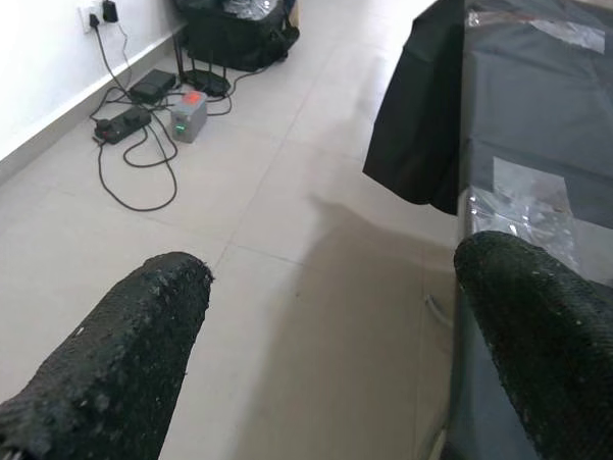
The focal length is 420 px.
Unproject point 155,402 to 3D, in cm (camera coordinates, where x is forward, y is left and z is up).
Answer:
(7.2, 2.6, -3.0)

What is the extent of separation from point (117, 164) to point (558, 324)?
1.337 m

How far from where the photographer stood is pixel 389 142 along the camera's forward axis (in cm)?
95.9

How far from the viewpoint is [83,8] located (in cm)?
124.2

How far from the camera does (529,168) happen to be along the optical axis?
0.381m

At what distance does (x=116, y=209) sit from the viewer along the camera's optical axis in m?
1.122

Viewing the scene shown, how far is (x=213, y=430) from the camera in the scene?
0.807 m

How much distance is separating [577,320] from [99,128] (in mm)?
1462

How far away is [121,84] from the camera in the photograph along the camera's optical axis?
151.1cm

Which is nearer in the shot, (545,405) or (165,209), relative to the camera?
(545,405)

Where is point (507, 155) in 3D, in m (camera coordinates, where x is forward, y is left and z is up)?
(0.390, -0.188, 0.070)

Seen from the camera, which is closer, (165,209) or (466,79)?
(466,79)

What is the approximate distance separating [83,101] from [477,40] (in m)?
1.251

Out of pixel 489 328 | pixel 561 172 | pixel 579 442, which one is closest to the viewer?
pixel 579 442

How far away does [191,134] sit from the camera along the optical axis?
52.68 inches

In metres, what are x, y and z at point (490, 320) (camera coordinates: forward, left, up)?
(0.089, -0.039, -0.019)

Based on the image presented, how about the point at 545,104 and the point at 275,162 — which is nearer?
the point at 545,104

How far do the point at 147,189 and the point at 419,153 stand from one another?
2.492 feet

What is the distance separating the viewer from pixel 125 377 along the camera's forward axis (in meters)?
0.063

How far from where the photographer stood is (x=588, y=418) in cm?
6.2

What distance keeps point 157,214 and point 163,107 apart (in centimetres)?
51.5

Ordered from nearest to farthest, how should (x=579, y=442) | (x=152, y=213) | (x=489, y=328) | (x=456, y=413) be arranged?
(x=579, y=442) → (x=489, y=328) → (x=456, y=413) → (x=152, y=213)
